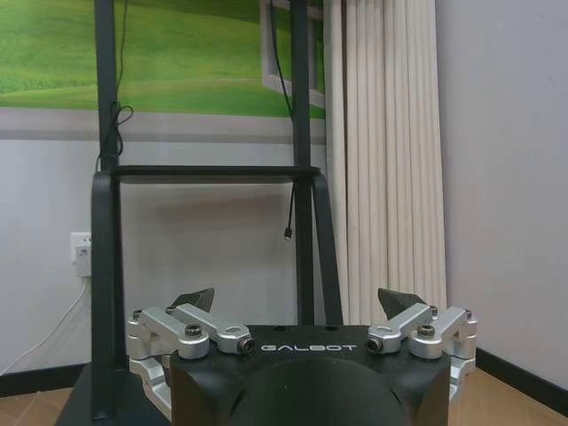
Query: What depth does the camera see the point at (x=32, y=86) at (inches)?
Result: 36.0
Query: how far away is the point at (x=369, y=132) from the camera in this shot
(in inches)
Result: 40.1
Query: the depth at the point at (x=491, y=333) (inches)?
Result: 38.7
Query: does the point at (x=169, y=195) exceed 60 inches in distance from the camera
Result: no
